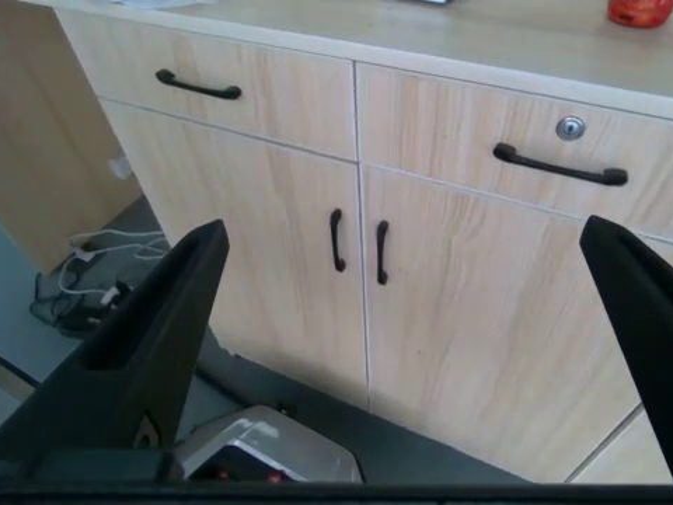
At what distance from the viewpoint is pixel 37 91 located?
4.406 feet

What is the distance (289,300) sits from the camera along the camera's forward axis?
2.694ft

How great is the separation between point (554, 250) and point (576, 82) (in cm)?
18.2

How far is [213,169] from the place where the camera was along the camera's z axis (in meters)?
0.649

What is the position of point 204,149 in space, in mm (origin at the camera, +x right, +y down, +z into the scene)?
(-177, -138, 629)

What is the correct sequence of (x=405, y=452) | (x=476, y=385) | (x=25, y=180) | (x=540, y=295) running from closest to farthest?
(x=540, y=295) < (x=476, y=385) < (x=405, y=452) < (x=25, y=180)

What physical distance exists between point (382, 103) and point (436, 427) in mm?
695

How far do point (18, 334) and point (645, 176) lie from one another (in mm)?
1603

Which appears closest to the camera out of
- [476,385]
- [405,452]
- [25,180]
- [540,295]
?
[540,295]

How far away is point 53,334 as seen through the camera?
1.385 metres

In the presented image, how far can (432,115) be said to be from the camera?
0.421 metres

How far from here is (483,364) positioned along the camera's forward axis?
2.198 ft

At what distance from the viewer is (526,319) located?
0.558 metres

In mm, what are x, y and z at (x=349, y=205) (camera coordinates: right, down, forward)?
(17, -58, 569)

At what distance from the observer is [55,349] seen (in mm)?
1352

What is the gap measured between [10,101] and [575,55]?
1435 mm

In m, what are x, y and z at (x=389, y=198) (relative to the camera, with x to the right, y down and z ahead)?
(0.061, -0.062, 0.527)

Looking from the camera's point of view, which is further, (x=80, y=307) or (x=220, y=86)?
(x=80, y=307)

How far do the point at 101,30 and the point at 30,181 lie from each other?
104.9 cm

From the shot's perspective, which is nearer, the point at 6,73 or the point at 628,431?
the point at 628,431

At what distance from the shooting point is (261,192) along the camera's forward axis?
2.085ft

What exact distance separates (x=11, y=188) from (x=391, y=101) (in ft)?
4.421
